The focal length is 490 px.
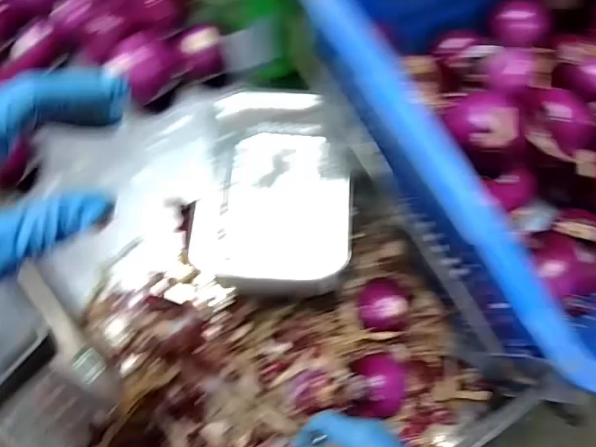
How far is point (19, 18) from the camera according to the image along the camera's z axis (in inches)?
25.77

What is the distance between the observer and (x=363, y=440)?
1.267 ft

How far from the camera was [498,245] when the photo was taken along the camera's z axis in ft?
0.93

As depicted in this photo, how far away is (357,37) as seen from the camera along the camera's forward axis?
1.093ft

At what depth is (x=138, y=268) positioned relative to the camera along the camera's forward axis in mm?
602

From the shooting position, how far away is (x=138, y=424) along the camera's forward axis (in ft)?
1.67

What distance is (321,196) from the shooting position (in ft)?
1.52

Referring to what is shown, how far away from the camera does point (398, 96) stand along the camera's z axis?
1.053ft

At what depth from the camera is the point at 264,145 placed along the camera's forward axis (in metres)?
0.50
